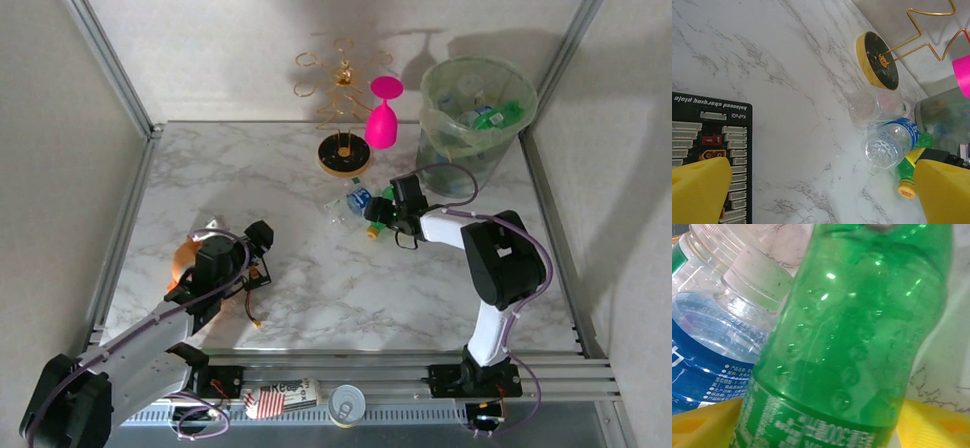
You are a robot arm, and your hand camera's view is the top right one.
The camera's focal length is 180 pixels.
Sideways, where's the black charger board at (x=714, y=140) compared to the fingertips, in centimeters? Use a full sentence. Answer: The lateral shift required before the jaws line up with the black charger board at (x=714, y=140) is 8.9 cm to the left.
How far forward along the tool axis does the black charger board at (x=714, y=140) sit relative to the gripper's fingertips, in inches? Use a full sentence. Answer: The fingertips would come level with the black charger board at (x=714, y=140) after a forward move of 1.9 in.
